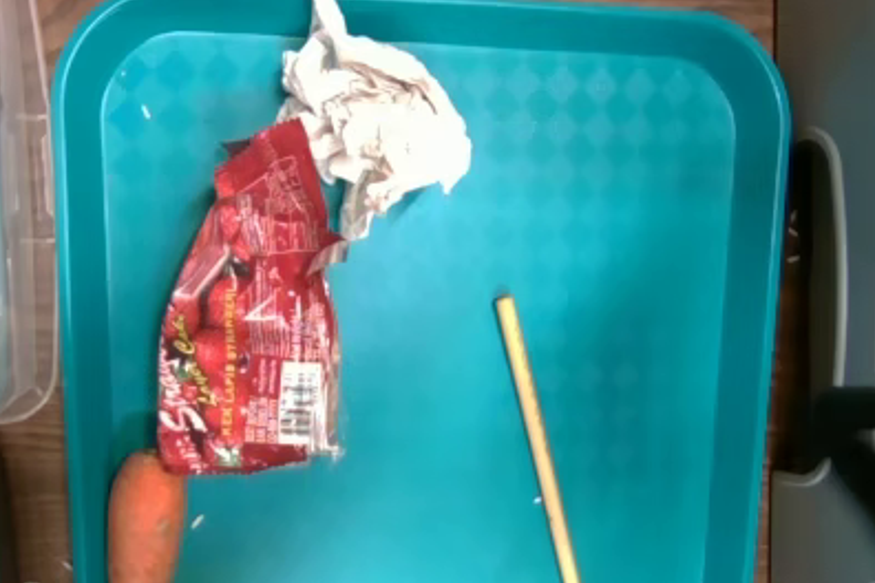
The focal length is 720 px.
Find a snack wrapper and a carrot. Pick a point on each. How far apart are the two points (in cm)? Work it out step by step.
Snack wrapper: pixel (250, 350), depth ≈ 28.0 cm
Carrot: pixel (146, 491), depth ≈ 27.7 cm
Gap across the image ≈ 6.8 cm
Depth gap = 28.0 - 27.7 = 0.3 cm
Total distance = sqrt(gap across the image^2 + depth gap^2) = sqrt(6.8^2 + 0.3^2) = 6.8 cm
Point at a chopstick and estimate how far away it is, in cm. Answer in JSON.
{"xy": [504, 305], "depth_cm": 31.0}
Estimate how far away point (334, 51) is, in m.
0.262
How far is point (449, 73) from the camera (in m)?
0.297
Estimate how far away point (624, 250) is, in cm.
31.9
